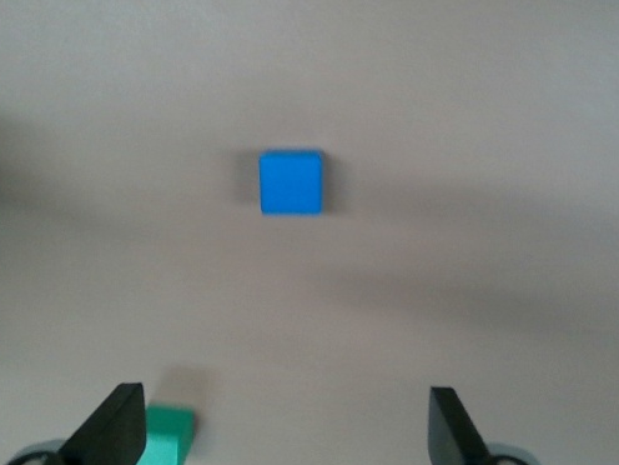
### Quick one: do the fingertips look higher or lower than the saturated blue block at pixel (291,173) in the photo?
lower

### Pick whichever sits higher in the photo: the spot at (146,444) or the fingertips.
the fingertips

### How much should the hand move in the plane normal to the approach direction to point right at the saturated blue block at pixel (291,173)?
13mm left, then 72mm up

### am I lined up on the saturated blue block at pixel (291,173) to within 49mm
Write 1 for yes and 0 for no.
0

